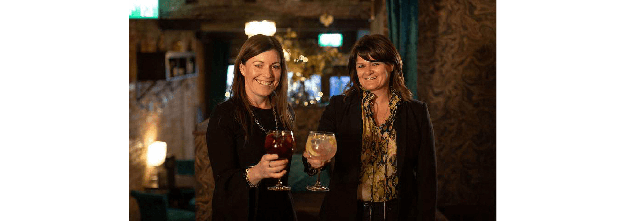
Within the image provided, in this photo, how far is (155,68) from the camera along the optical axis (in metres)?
6.07

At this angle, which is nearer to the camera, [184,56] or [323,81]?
[184,56]

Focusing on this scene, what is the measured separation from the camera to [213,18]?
746cm

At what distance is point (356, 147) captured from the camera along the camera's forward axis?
1.93m

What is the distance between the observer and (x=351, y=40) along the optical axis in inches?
405

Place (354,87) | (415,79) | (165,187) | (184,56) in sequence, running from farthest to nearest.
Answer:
(184,56)
(165,187)
(415,79)
(354,87)

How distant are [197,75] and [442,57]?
7.33 m

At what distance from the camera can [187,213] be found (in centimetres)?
511

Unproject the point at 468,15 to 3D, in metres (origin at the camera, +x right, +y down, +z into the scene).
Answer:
(1.05, -0.64, 3.28)

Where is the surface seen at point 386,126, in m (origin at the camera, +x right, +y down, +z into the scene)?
(0.30, 0.06, 1.94)

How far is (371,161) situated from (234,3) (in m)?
6.14

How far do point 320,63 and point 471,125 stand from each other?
2.01m

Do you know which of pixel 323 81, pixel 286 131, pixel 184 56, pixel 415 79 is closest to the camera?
pixel 286 131

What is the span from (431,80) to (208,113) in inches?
330

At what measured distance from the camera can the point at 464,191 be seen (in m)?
3.47

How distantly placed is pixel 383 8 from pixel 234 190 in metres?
2.58

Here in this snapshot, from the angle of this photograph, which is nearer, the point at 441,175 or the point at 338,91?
the point at 441,175

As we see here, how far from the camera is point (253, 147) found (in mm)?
1838

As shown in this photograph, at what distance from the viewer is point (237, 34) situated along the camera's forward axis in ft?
34.9

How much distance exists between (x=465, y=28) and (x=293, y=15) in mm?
4529

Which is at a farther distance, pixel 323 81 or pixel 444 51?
pixel 323 81

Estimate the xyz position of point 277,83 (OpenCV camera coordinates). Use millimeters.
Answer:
(-137, -104, 1897)

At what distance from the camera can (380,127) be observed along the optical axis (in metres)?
1.95
